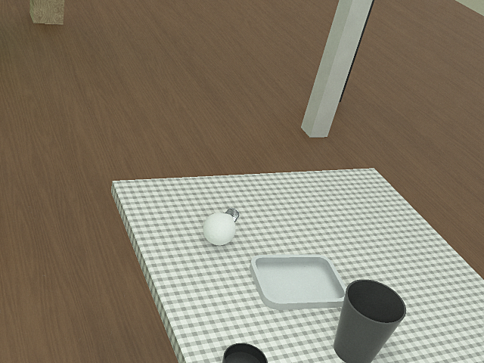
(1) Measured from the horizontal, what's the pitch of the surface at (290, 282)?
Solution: 0°.
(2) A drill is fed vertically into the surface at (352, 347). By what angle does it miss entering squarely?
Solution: 83°.
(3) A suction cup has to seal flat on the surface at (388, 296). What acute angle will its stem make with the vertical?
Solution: 82°.
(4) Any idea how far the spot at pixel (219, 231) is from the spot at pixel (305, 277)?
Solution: 17.0 cm.
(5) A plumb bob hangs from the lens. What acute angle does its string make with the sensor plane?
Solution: 32°.
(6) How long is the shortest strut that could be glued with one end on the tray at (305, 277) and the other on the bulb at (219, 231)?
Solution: 5.1 cm.
